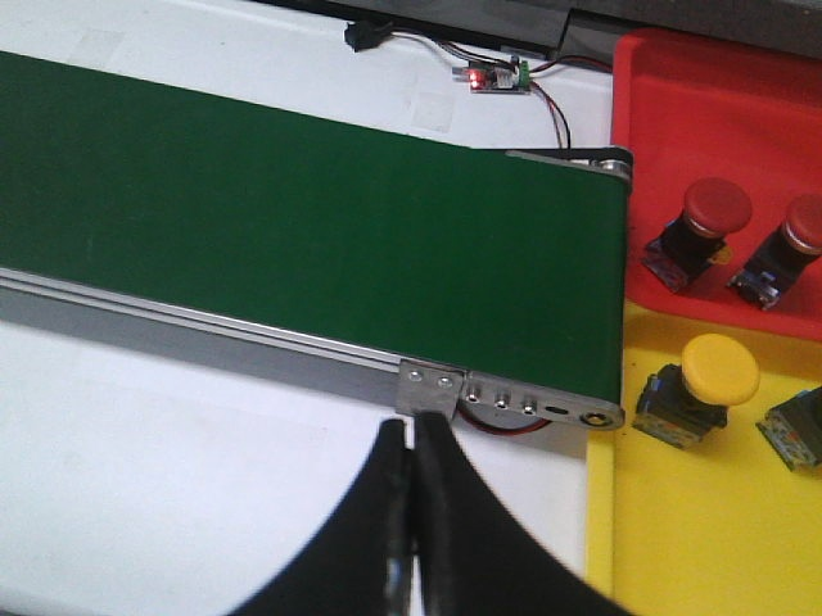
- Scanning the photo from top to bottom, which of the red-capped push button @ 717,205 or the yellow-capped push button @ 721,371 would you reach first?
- The red-capped push button.
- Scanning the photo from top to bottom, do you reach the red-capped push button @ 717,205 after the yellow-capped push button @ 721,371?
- No.
